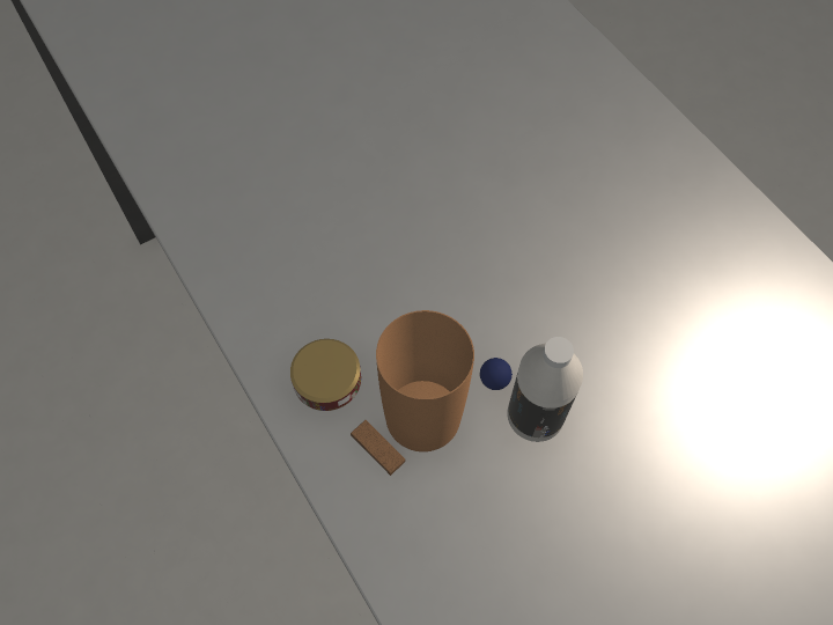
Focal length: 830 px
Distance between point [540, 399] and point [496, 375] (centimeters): 11.8 cm
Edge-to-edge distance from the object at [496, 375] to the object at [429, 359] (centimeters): 3.4 cm
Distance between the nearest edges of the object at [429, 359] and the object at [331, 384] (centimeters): 3.8 cm
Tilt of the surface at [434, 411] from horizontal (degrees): 89°
